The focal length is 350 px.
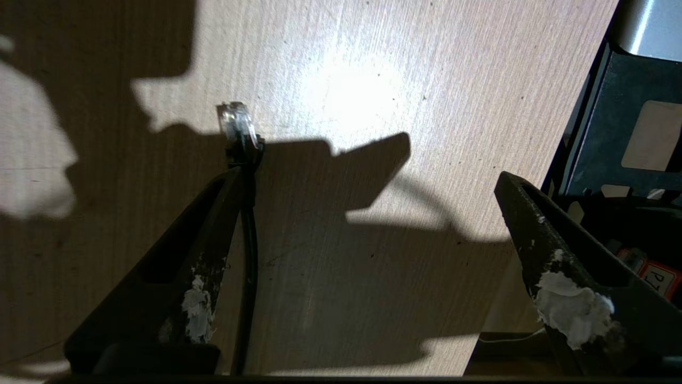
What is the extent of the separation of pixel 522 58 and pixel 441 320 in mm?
162

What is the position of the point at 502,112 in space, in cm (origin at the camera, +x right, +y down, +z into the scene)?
(8.6, -4.5, 18.5)

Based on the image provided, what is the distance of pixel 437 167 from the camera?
0.190 meters

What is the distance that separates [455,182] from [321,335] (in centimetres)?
12.5

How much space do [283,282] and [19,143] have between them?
0.454ft

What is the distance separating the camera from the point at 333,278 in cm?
20.5

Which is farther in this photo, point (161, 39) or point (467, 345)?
point (467, 345)

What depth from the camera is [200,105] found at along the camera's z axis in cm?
15.7

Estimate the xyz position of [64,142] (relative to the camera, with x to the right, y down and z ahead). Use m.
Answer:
(-0.122, -0.024, 0.152)

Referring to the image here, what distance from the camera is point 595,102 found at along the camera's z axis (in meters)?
0.249

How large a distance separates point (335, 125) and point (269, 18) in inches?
2.15

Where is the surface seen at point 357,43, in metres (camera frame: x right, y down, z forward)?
(0.008, -0.070, 0.157)

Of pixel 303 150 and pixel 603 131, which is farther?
pixel 603 131

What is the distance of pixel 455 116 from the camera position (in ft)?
0.592

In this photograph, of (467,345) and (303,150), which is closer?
(303,150)

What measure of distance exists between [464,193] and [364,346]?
0.117m

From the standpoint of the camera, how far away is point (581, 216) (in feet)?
0.925

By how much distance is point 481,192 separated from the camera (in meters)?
0.200

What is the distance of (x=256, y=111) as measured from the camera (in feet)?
0.529

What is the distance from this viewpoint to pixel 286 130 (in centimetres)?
16.6

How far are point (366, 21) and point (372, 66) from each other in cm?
1.9
